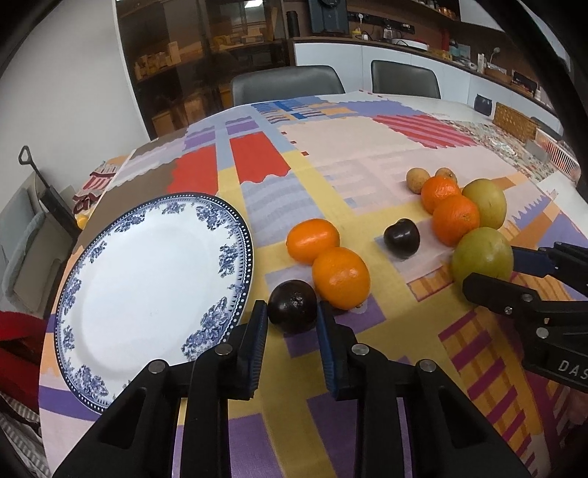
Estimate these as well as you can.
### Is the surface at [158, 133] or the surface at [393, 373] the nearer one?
surface at [393, 373]

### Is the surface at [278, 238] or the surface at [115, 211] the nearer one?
surface at [278, 238]

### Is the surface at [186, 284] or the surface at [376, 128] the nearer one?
surface at [186, 284]

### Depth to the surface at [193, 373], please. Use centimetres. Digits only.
6.3

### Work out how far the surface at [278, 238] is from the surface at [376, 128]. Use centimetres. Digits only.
30.0

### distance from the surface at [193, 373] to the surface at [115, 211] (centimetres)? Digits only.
30.7

